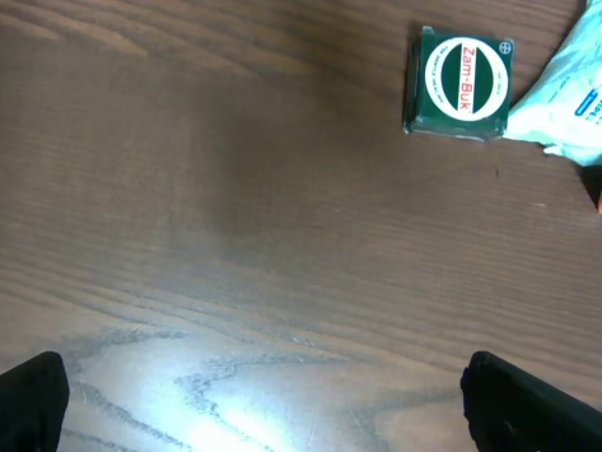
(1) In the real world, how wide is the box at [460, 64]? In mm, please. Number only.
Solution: 63
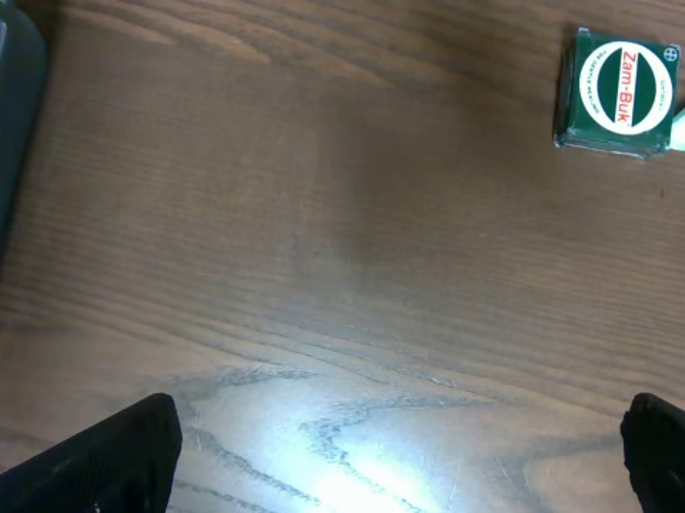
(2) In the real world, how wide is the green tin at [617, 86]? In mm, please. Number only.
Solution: 64
